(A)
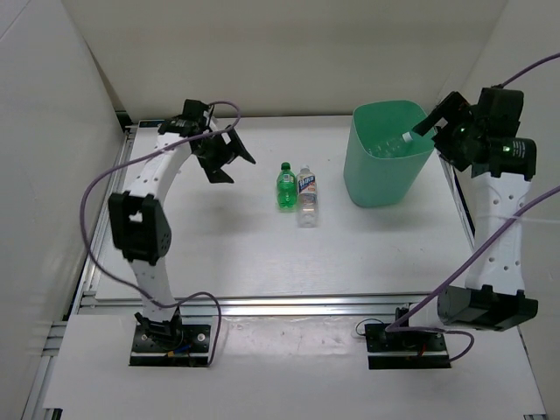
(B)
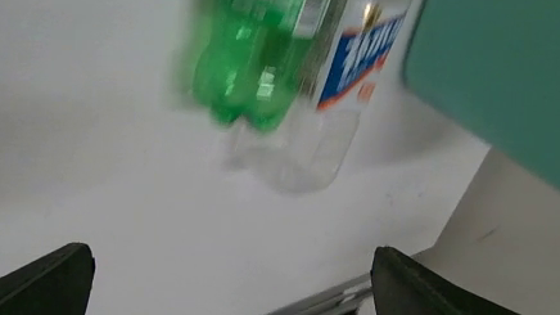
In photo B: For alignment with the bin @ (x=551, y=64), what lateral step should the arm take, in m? Around 0.218m right.
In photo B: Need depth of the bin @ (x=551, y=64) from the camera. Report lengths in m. It's 0.352m away.
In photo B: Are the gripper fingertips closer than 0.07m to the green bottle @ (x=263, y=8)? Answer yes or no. no
